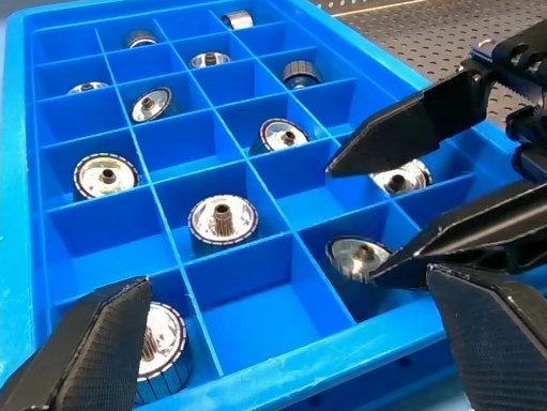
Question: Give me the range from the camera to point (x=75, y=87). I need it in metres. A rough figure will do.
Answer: 0.32

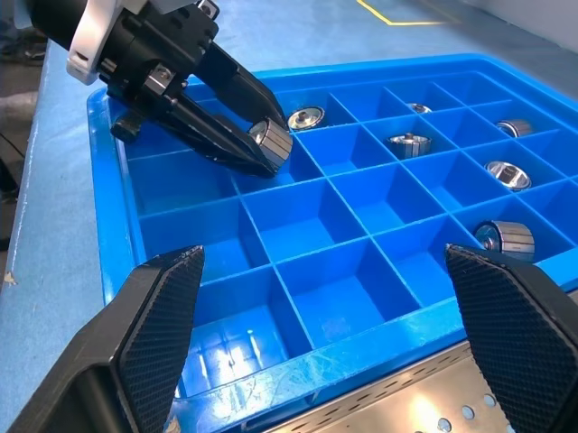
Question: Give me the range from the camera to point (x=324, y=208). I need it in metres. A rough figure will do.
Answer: 0.24

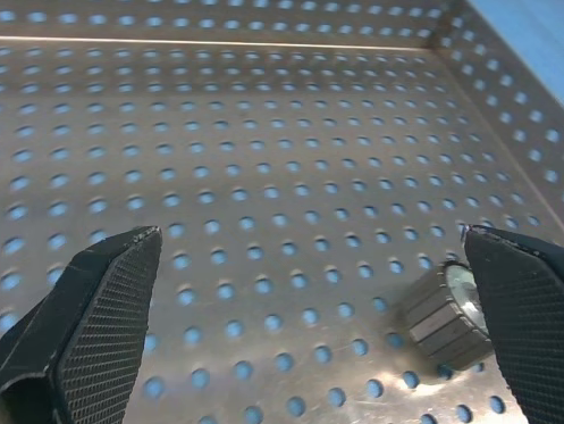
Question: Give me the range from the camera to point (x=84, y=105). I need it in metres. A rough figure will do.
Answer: 0.24

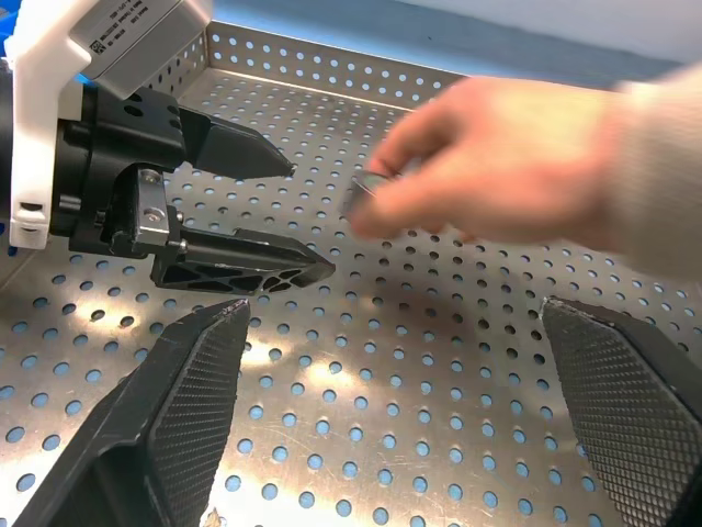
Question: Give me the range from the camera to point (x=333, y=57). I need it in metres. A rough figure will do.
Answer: 0.39

